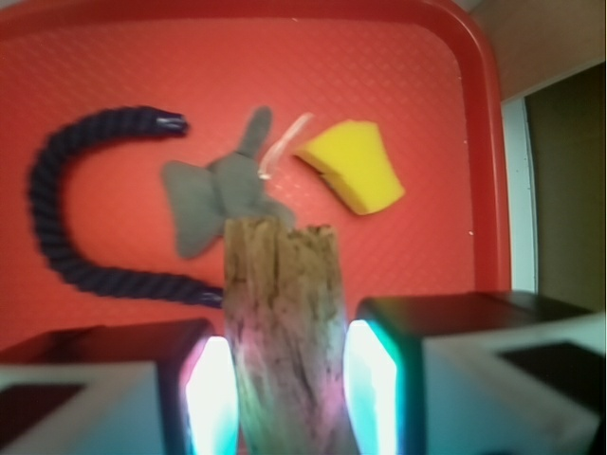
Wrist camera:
The spot at (145, 201) lies at roughly 18.6 centimetres from the camera.
Measured point to point, the spot at (301, 110) and the spot at (145, 201) are 11.1 centimetres apart.
In this image, the depth of the spot at (413, 122) is roughly 20.5 centimetres.
The range from the camera to the spot at (457, 140) is 20.9 centimetres.
The vector from the spot at (141, 206) to the spot at (537, 63) has a length of 25.1 centimetres.
The distance of the spot at (413, 122) from the spot at (179, 111) is about 15.1 centimetres.
